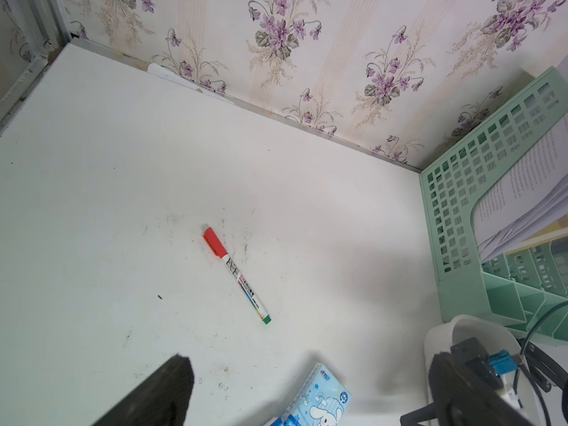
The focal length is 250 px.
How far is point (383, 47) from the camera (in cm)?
43.3
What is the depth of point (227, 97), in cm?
49.0
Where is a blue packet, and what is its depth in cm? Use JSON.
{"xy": [315, 411], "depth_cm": 28.7}
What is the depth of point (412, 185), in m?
0.586
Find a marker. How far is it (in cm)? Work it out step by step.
Location: (210, 237)
Edge pixels: (206, 230), (268, 322)
Size in the image = sqrt((268 - 206)^2 + (322 - 230)^2) = 111 px
True size: about 14.0 cm
Depth = focal length * true size / size in the image = 250 * 14.0 / 111 = 31.5 cm
